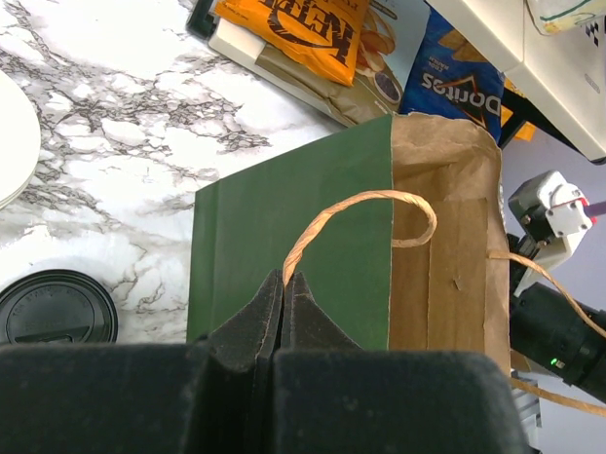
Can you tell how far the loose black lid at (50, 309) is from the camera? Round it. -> It's 0.30 m away.
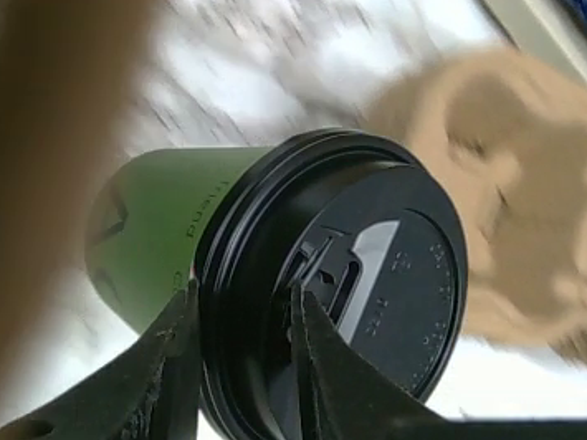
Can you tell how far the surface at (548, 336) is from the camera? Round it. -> It's 0.26 m away.
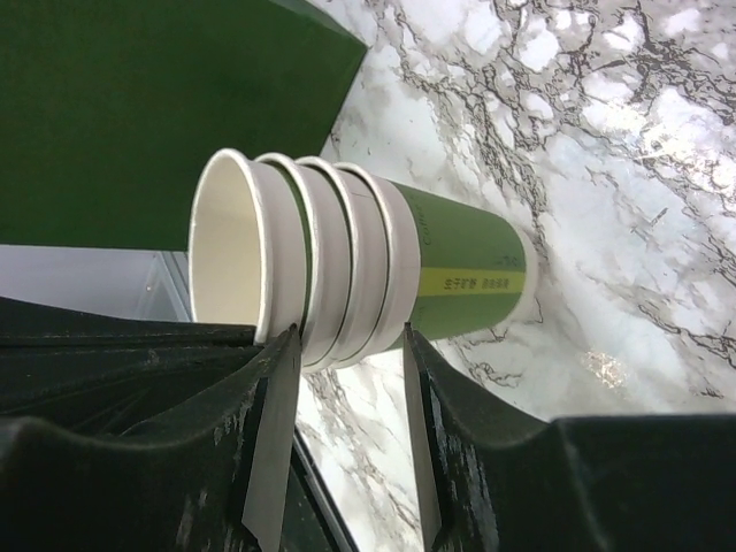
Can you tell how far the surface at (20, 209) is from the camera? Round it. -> It's 0.29 m away.
